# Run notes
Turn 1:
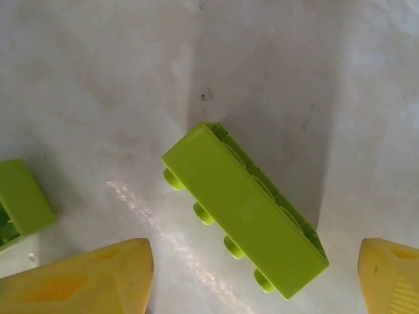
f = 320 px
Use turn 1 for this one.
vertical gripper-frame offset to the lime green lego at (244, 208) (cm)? 0.5 centimetres up
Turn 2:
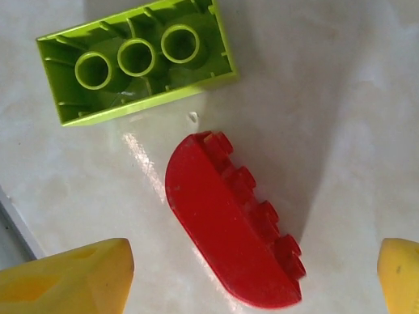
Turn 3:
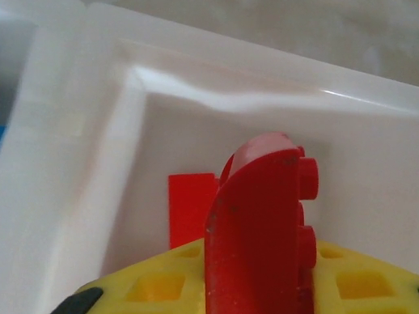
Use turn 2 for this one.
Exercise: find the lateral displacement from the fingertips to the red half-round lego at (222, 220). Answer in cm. 1.1 centimetres to the left
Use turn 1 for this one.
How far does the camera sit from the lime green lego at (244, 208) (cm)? 10.4 centimetres
